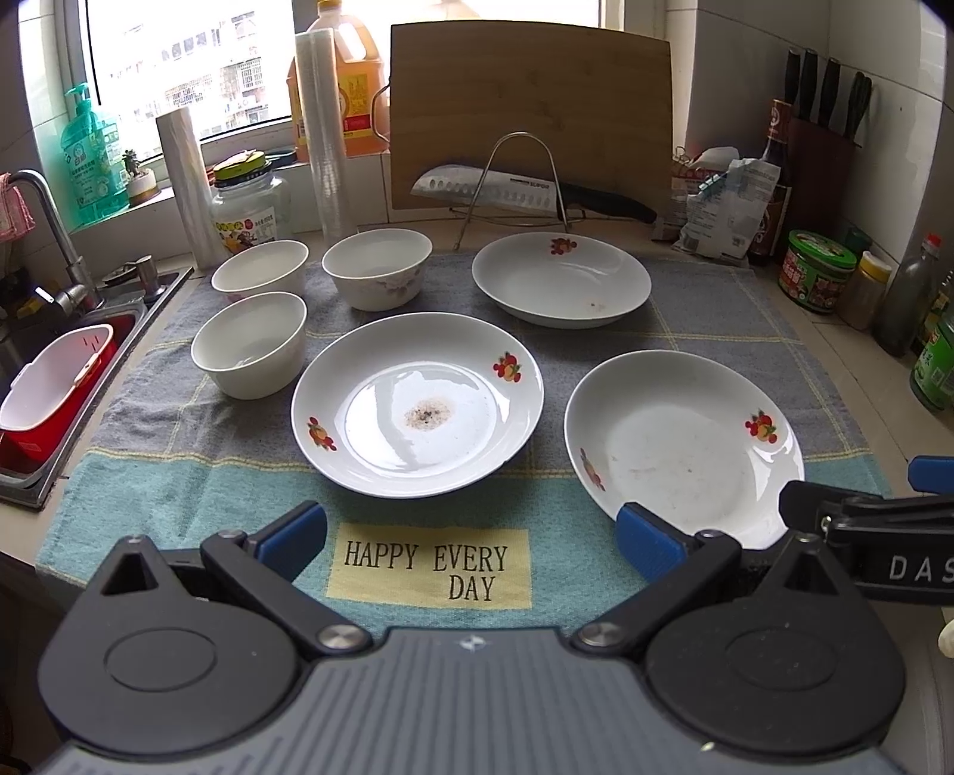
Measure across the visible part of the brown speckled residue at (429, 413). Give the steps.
Physical size ~ 3.2 cm
Opposite edges: (412, 428), (445, 401)
Size in the image = sqrt((445 - 412)**2 + (428 - 401)**2) = 43 px
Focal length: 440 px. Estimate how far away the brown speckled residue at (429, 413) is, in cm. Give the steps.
Distance = focal length * physical size / size in the image = 440 * 3.2 / 43 = 32.7 cm
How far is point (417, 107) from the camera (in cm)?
43.0
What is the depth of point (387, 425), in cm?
30.7
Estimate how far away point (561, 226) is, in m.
0.56
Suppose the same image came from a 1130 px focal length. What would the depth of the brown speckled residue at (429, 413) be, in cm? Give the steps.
Distance = focal length * physical size / size in the image = 1130 * 3.2 / 43 = 84.1 cm
